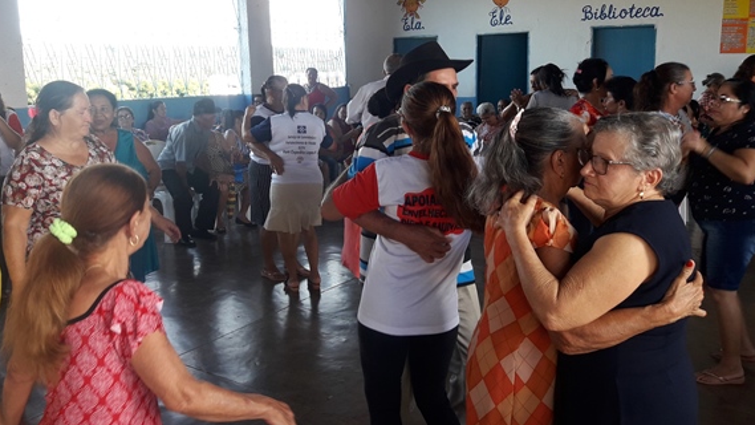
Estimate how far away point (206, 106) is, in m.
6.330
